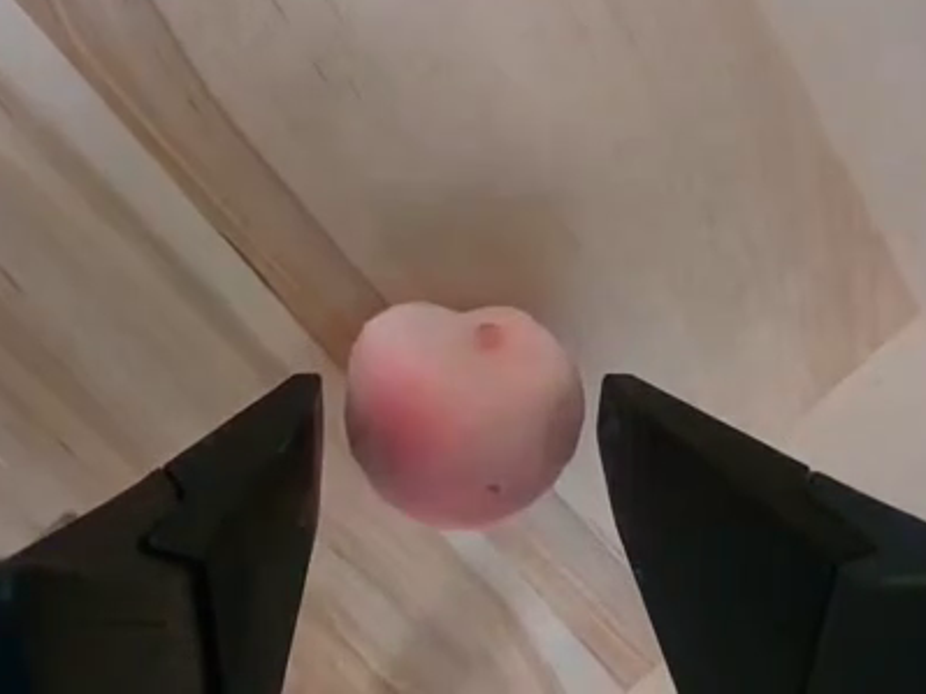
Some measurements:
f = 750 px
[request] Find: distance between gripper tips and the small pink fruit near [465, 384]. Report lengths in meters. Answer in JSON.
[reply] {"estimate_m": 0.014}
